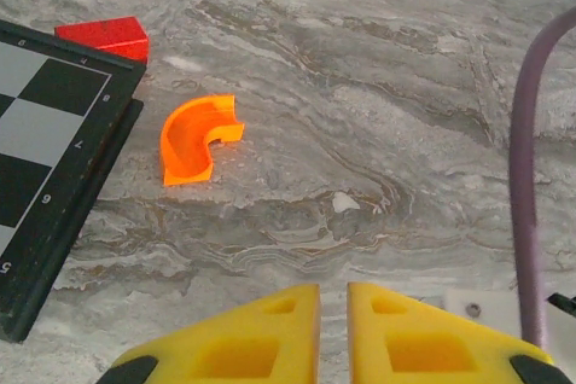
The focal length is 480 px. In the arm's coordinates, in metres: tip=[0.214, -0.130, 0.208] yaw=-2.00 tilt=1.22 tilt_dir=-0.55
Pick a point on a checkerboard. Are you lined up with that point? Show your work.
Checkerboard: at (7, 192)
Where the gripper would land if it went straight down: below the picture
Gap right in the picture ≈ -0.127 m
Gap up in the picture ≈ 0.106 m
Picture right, in the arm's axes = (cos(yaw), sin(yaw)) = (cos(-2.00), sin(-2.00)) = (-0.416, -0.909)
Picture up, in the arm's axes = (-sin(yaw), cos(yaw)) = (0.909, -0.416)
Move = gap right × picture right + gap up × picture up = -0.127 × (-0.416, -0.909) + 0.106 × (0.909, -0.416) = (0.149, 0.071) m
Goal = tip + move = (0.214, -0.130) + (0.149, 0.071) = (0.363, -0.059) m
Length of the move = √(0.149² + 0.071²) = 0.165 m
Lined up (within 0.02 m)? 0.165 ≥ 0.02, so no
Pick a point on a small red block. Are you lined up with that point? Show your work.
Small red block: at (105, 36)
Where the gripper would land if it went straight down: below the picture
Gap right in the picture ≈ -0.125 m
Gap up in the picture ≈ 0.254 m
Picture right, in the arm's axes = (cos(yaw), sin(yaw)) = (cos(-2.00), sin(-2.00)) = (-0.416, -0.909)
Picture up, in the arm's axes = (-sin(yaw), cos(yaw)) = (0.909, -0.416)
Move = gap right × picture right + gap up × picture up = -0.125 × (-0.416, -0.909) + 0.254 × (0.909, -0.416) = (0.283, 0.008) m
Goal = tip + move = (0.214, -0.130) + (0.283, 0.008) = (0.497, -0.122) m
Length of the move = √(0.283² + 0.008²) = 0.283 m
Lined up (within 0.02 m)? 0.283 ≥ 0.02, so no
